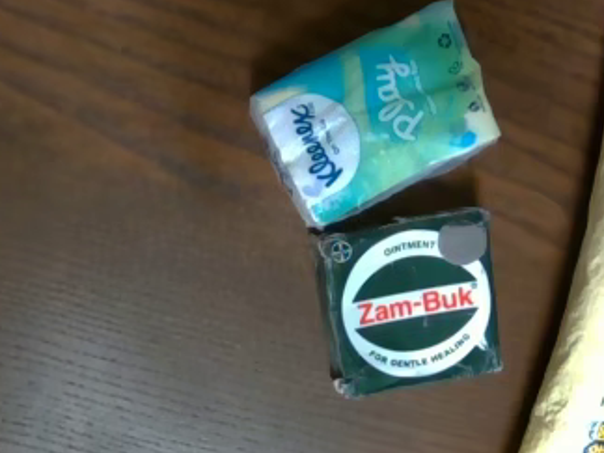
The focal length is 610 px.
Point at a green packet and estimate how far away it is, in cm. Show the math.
Location: (375, 120)
Opposite edges: (274, 164), (478, 68)
Size in pixels = sqrt((478 - 274)**2 + (164 - 68)**2) = 225 px
True size ~ 7.6 cm
Depth = focal length * true size / size in pixels = 610 * 7.6 / 225 = 20.6 cm
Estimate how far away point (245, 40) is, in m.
0.228
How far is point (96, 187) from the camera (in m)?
0.236
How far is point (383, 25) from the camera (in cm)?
22.8
